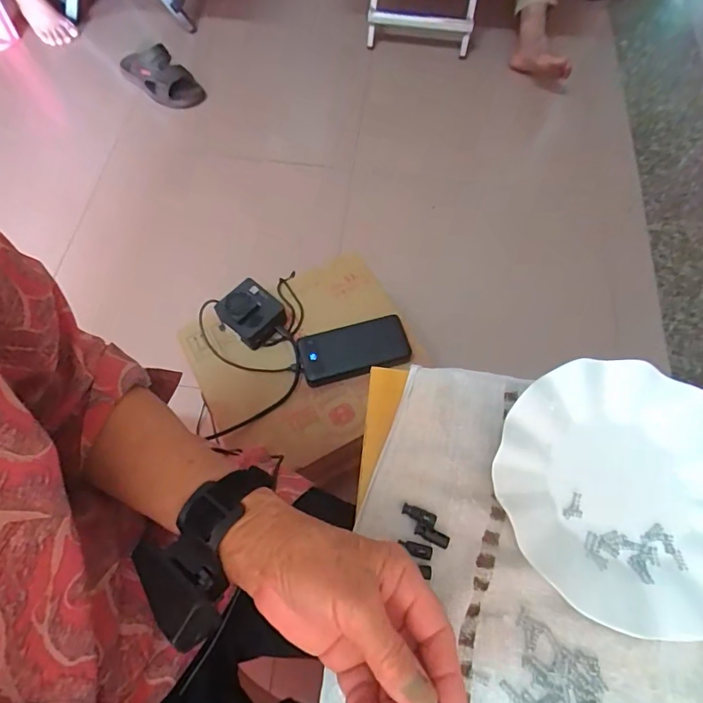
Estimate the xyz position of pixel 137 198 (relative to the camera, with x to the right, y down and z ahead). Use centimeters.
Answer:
(-73.7, -52.9, 158.9)

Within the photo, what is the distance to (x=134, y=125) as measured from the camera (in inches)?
56.41

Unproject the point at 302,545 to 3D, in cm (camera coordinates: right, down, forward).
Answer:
(-2.7, 10.8, 25.6)

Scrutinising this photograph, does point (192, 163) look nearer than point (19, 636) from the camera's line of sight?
No

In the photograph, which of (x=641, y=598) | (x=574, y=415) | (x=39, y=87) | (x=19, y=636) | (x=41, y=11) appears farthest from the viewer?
(x=39, y=87)

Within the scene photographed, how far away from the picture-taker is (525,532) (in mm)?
314

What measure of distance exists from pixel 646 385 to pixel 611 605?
16.1 cm

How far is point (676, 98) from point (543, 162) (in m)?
0.361

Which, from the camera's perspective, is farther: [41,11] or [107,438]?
[41,11]

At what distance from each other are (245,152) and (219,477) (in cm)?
127.4

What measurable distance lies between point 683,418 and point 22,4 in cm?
170.5

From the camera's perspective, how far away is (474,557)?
0.320 metres

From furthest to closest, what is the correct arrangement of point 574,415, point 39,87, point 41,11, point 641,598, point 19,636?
point 39,87, point 41,11, point 574,415, point 641,598, point 19,636

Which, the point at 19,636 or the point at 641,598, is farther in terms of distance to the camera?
the point at 641,598

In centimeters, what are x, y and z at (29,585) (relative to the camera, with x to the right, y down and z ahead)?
(-15.7, 11.4, 22.5)

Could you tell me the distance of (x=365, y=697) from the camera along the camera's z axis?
9.89 inches

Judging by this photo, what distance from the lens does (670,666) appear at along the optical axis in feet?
0.960

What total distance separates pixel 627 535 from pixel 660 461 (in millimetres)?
62

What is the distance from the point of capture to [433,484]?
337mm

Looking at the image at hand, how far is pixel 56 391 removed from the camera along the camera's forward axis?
31.0 cm

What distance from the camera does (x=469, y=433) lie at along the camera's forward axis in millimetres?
358

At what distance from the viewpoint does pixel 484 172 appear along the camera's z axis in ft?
5.307

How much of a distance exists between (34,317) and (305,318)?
451mm
